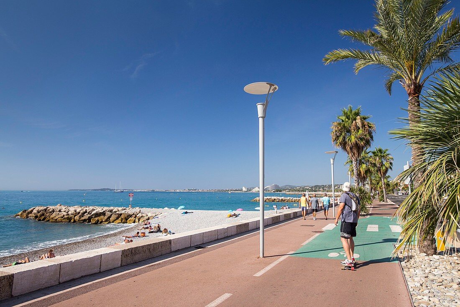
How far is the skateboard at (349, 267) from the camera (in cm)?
615.6
